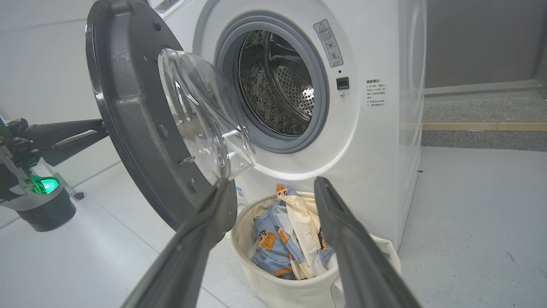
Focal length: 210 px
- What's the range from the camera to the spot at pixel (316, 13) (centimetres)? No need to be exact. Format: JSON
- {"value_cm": 36}
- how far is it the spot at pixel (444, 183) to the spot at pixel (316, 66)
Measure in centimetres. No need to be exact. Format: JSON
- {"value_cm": 67}
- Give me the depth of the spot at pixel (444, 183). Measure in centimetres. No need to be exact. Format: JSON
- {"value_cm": 72}
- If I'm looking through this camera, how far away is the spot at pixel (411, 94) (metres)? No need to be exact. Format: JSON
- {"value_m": 0.44}
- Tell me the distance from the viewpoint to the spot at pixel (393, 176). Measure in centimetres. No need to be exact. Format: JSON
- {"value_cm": 42}
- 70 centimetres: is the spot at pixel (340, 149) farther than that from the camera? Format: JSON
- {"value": false}
